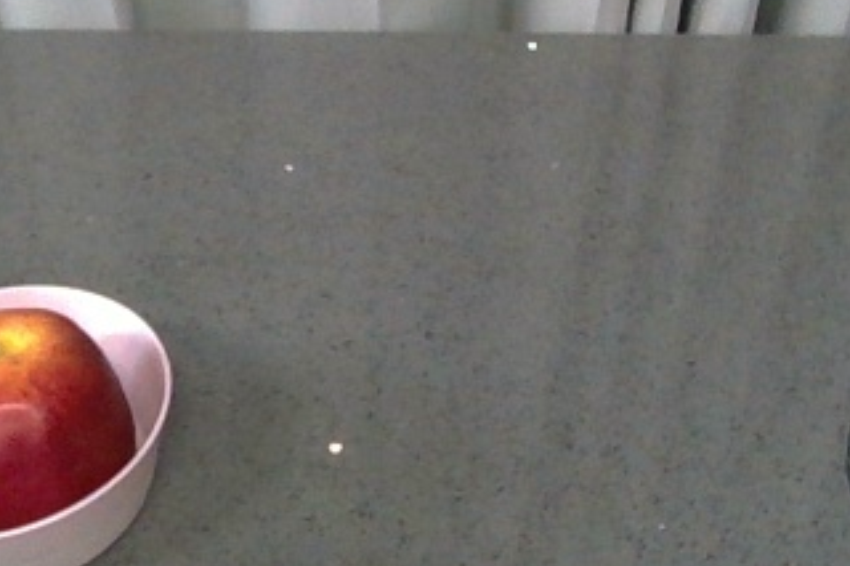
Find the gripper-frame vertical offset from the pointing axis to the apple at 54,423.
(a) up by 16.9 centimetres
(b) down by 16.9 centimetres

b

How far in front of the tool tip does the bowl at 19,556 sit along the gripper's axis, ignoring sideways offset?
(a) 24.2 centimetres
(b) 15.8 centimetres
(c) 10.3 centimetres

b

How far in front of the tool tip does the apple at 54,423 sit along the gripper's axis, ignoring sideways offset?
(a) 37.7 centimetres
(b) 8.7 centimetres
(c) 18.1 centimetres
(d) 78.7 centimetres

c

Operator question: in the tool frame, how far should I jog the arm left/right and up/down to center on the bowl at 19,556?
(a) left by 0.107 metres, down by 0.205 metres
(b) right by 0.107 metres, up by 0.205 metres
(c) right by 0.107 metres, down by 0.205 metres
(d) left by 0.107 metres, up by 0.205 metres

a

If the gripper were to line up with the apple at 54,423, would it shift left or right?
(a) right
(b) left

b

